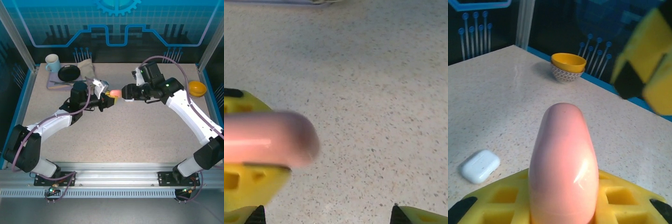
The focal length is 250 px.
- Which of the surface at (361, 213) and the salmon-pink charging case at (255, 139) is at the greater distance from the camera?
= surface at (361, 213)
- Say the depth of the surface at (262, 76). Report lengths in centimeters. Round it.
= 47
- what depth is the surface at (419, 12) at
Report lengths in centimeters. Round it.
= 36
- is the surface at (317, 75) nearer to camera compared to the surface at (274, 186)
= no
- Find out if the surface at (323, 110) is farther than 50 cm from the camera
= no
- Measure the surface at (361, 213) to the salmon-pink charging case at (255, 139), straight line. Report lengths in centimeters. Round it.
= 28
